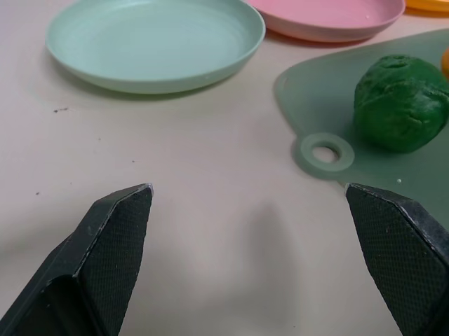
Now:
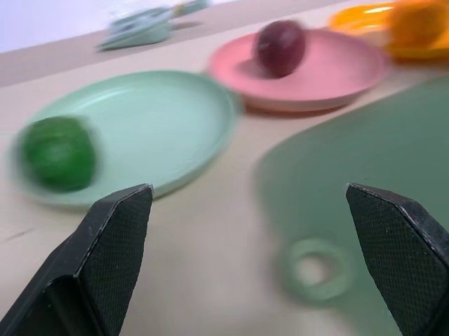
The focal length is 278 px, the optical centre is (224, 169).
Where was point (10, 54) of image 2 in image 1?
out of view
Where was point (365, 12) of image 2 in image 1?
out of view
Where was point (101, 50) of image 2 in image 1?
out of view
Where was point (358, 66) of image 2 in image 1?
[375, 8]
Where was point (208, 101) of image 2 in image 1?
[230, 23]
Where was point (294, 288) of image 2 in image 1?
[304, 168]
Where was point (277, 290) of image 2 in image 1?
[290, 168]
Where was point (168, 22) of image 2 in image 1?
out of view
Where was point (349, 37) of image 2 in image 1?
out of view
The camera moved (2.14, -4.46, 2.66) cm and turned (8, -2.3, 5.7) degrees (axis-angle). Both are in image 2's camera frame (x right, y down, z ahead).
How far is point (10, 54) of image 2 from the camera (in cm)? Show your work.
In image 1: out of view, so can't triangulate
Estimated depth: about 53.2 cm
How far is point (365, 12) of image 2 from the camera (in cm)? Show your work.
In image 1: out of view, so can't triangulate
Estimated depth: about 44.9 cm
